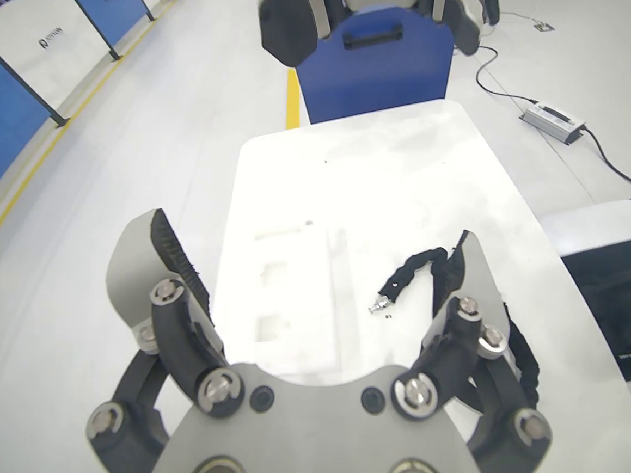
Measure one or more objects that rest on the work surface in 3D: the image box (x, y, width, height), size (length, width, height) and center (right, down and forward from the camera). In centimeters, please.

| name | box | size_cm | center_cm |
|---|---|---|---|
| black sleeved cable | [379, 248, 69, 55] | [12.9, 3.7, 1.6] | [16.1, 5.9, 43.4] |

